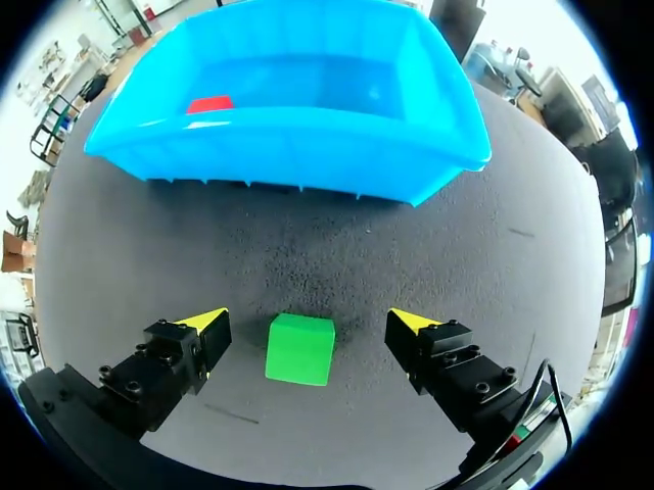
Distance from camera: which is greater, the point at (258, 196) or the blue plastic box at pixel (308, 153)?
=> The point at (258, 196) lies farther out.
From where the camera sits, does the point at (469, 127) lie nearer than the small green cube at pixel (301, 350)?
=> yep
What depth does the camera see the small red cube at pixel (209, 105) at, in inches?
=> It's 4.4 in away.
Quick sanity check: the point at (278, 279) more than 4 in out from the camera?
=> yep
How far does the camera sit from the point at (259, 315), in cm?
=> 12.1 cm from the camera.
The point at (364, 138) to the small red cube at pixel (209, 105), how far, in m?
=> The distance is about 0.113 m.
